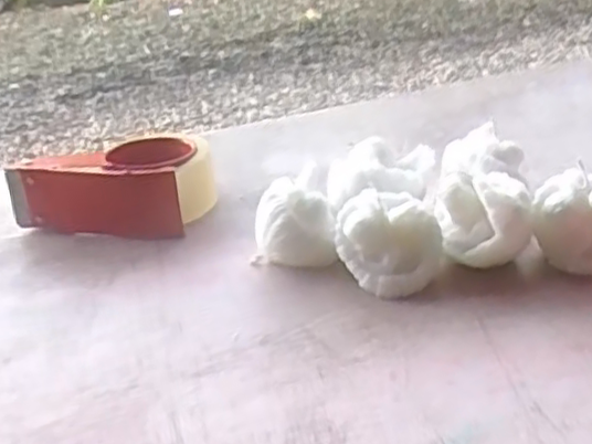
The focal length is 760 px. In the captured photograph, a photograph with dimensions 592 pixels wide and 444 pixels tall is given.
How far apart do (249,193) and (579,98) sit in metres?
0.37

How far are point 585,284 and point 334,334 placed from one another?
0.571ft

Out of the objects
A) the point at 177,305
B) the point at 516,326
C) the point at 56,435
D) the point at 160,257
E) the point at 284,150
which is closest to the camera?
the point at 56,435

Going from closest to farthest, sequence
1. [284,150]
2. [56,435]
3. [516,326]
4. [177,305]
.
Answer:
[56,435] < [516,326] < [177,305] < [284,150]

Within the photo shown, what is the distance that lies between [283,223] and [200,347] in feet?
0.35

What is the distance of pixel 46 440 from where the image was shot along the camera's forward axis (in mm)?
427

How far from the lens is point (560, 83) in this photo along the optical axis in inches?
33.12

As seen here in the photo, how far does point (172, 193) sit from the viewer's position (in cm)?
62.4

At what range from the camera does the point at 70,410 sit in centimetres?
44.5

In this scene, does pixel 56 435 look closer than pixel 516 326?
Yes

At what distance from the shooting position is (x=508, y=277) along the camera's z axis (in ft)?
1.73

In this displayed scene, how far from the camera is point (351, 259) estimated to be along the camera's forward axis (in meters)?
0.52

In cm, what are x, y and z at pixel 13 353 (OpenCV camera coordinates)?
(-18.4, 8.6, 49.6)

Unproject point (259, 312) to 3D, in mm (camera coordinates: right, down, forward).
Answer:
(-25, 61, 518)

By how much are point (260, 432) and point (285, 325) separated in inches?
3.93

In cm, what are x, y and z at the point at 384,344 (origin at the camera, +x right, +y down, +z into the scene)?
(5.6, 7.7, 47.6)

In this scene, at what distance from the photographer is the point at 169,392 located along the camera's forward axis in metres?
0.45

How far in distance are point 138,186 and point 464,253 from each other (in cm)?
27.1

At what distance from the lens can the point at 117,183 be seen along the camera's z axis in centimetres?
62.1

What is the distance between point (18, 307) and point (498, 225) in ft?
1.13

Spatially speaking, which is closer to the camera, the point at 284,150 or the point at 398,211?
the point at 398,211

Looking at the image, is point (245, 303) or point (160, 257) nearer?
point (245, 303)

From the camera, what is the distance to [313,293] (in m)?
0.53
